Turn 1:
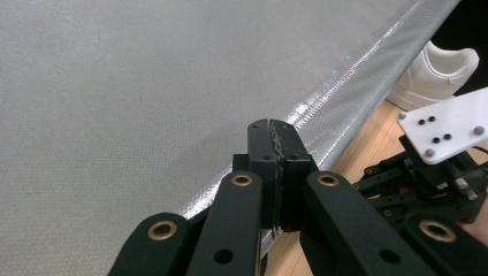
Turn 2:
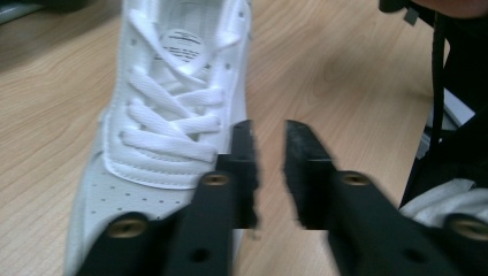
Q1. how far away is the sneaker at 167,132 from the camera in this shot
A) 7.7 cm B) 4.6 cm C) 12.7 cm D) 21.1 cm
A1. C

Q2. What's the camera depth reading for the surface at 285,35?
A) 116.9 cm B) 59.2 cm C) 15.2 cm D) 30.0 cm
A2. D

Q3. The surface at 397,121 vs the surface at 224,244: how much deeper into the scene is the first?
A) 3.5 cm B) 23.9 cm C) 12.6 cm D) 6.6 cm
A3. B

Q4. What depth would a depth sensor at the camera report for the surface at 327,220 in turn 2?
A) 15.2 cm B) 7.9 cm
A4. B

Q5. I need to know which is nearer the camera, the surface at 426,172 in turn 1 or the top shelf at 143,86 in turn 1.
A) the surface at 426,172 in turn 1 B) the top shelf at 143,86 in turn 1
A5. B

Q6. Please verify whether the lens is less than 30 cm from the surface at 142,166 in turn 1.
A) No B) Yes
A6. B

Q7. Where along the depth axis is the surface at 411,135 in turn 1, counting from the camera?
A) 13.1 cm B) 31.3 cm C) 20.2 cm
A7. C

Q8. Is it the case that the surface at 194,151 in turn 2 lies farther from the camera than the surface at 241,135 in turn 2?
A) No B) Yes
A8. B

